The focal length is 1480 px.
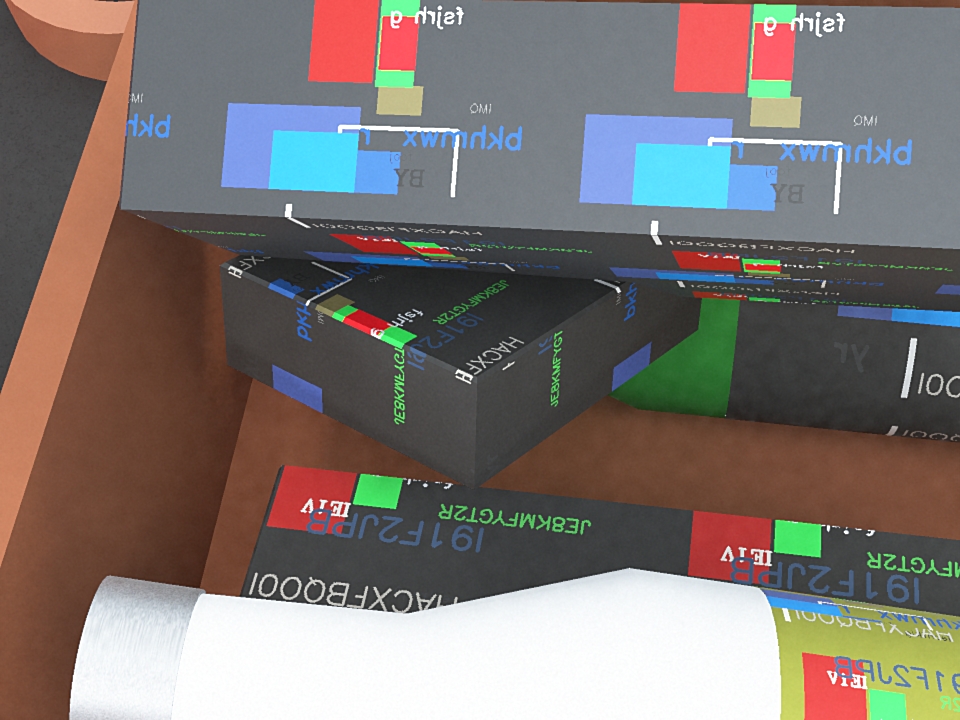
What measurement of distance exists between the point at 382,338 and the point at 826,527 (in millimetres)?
112

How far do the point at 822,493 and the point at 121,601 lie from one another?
0.210 metres

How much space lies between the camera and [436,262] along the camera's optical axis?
0.309 metres

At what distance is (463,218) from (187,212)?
50mm

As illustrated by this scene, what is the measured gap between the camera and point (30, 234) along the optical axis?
462mm

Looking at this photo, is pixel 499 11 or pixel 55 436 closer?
pixel 499 11

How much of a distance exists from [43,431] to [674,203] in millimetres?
133

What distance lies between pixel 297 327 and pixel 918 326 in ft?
0.496

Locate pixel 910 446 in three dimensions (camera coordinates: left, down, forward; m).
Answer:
(-0.117, 0.024, 0.402)

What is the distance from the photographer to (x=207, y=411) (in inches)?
15.34

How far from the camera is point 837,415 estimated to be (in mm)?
374

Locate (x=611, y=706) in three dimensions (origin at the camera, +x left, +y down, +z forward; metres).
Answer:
(-0.021, 0.056, 0.240)

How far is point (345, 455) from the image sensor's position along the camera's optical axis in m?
0.413

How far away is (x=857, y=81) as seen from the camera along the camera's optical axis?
241 millimetres

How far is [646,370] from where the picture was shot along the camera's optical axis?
37.3 centimetres

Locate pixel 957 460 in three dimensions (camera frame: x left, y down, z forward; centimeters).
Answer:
(-12.9, 2.7, 39.9)

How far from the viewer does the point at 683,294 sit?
33.4 cm

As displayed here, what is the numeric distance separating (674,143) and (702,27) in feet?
0.066

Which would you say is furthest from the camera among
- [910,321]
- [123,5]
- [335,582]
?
[123,5]

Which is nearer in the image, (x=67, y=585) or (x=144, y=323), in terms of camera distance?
(x=67, y=585)

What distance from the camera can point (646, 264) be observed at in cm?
28.6

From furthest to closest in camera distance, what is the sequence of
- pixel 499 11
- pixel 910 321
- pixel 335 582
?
pixel 910 321 > pixel 335 582 > pixel 499 11

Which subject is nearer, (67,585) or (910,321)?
(67,585)
